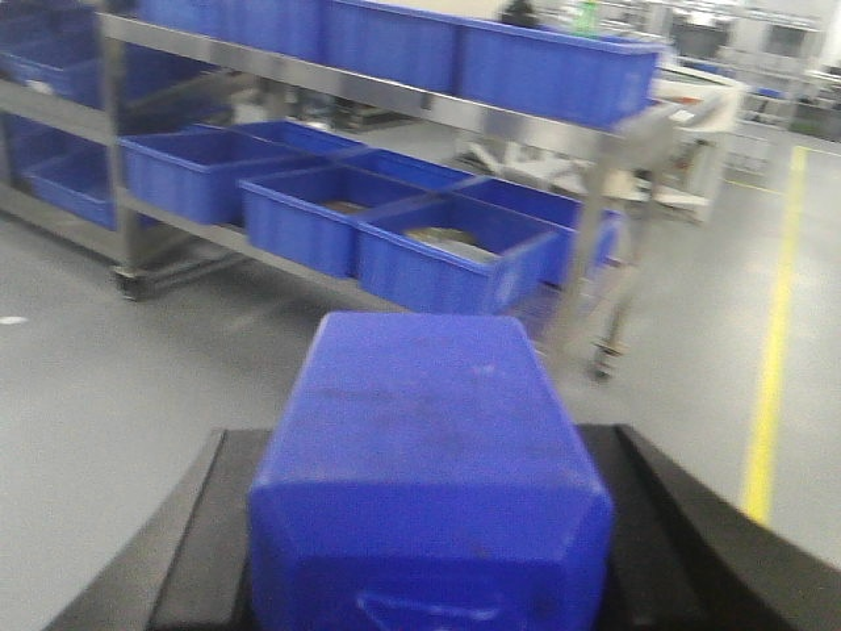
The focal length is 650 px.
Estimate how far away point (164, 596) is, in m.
0.074
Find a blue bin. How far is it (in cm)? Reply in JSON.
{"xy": [430, 493], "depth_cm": 7.5}
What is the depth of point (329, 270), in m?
1.622
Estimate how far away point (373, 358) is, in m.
0.108
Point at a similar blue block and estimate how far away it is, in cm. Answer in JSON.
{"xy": [401, 45], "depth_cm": 131.9}
